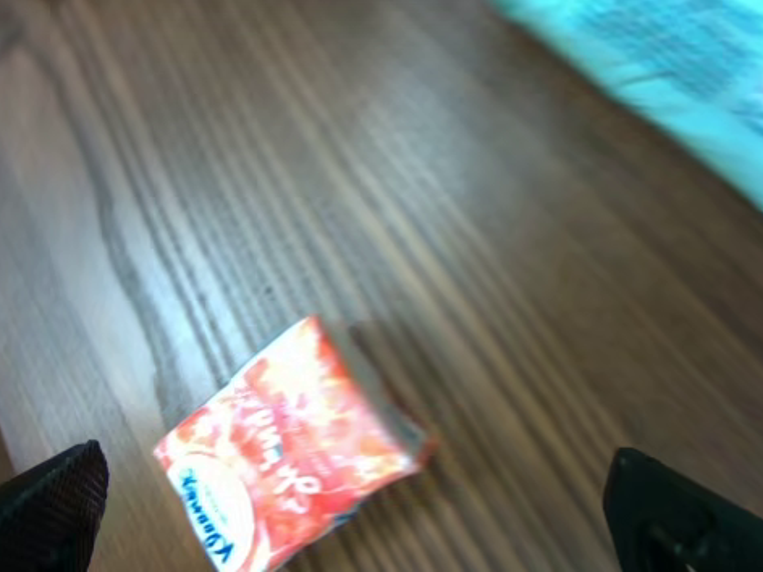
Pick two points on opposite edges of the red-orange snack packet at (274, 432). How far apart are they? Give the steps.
True span ≈ 5.2 cm
Endpoints: (235, 376), (338, 525)
Span in pixels = √((338 - 235)² + (525 - 376)²) = 181 px
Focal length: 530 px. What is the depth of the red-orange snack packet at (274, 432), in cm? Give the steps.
Depth = focal length · true span / span in pixels = 530 · 5.2 / 181 = 15.2 cm
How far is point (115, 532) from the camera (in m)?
0.201
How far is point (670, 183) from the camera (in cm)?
15.1
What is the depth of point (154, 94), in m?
0.224
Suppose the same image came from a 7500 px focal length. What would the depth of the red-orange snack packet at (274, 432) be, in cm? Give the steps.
Depth = focal length · true span / span in pixels = 7500 · 5.2 / 181 = 215.5 cm
